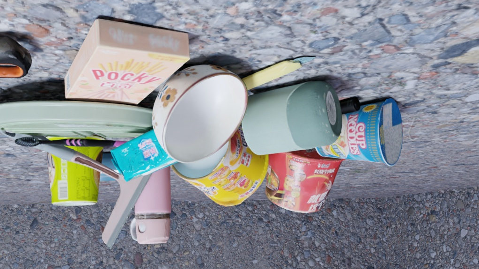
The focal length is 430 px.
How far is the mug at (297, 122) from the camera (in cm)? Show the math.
Endpoints: (242, 129), (341, 108)
True span ≈ 13.0 cm
Span in the image = √((341 - 242)² + (129 - 108)²) = 101 px
Distance from the camera = focal length × true span / span in the image = 430 × 13.0 / 101 = 55.3 cm
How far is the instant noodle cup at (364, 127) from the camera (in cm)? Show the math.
Endpoints: (316, 147), (402, 147)
True span ≈ 13.0 cm
Span in the image = 402 - 316 = 86 px
Distance from the camera = focal length × true span / span in the image = 430 × 13.0 / 86 = 65.0 cm
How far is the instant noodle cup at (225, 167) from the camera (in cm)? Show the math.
Endpoints: (171, 167), (268, 155)
True span ≈ 15.2 cm
Span in the image = √((268 - 171)² + (167 - 155)²) = 98 px
Distance from the camera = focal length × true span / span in the image = 430 × 15.2 / 98 = 66.7 cm
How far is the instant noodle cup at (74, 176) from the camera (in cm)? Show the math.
Endpoints: (74, 146), (74, 205)
True span ≈ 11.0 cm
Span in the image = 205 - 146 = 59 px
Distance from the camera = focal length × true span / span in the image = 430 × 11.0 / 59 = 80.2 cm
